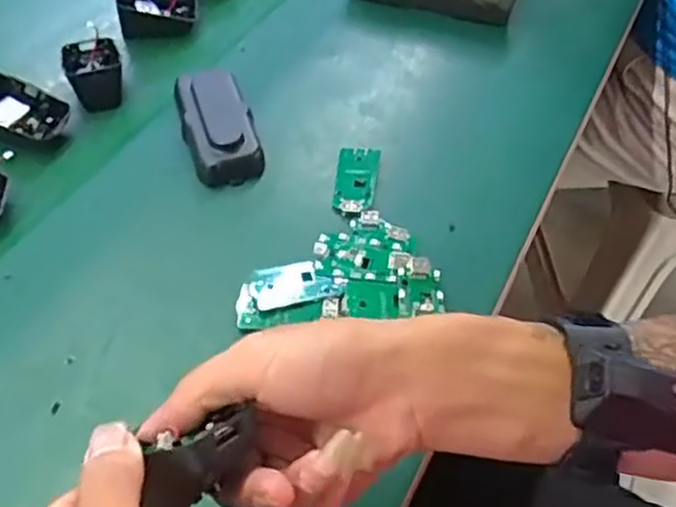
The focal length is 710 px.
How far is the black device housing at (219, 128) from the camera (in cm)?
54.4
